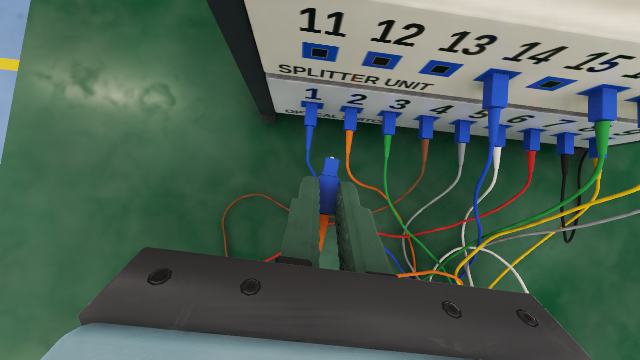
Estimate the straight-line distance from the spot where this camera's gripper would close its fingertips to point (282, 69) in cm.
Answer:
11.0

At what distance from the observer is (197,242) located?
302mm

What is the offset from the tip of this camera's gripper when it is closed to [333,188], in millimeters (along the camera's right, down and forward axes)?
(4, -3, -4)

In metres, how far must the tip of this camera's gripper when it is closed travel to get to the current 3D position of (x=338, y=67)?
0.099

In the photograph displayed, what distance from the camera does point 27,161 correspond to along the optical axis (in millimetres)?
290

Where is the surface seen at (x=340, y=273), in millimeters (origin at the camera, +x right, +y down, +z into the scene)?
(6, 25, 64)

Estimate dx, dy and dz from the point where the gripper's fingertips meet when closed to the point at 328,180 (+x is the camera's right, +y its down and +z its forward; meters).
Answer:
(0.001, -0.008, -0.004)

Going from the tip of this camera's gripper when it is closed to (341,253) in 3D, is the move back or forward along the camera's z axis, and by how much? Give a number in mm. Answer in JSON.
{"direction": "back", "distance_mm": 42}

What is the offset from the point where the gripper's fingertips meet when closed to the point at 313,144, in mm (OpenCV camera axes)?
(-13, -57, 171)

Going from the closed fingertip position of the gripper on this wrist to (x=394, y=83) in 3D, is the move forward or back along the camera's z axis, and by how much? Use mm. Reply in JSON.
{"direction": "forward", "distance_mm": 44}

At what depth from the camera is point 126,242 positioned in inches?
11.59

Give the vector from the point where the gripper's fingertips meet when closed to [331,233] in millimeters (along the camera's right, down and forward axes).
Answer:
(11, 64, 165)

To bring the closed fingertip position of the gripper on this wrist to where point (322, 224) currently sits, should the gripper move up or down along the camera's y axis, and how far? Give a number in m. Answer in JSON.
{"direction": "down", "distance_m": 0.020}

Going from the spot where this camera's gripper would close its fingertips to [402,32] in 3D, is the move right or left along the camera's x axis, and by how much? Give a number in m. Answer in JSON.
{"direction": "right", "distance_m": 0.044}

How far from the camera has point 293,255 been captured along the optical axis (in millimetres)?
84

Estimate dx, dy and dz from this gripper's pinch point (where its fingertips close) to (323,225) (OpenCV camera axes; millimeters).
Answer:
(-2, 21, -5)

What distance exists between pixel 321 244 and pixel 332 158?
0.181 ft

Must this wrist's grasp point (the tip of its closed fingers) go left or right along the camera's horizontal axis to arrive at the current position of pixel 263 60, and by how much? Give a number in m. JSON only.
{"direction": "left", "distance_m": 0.047}
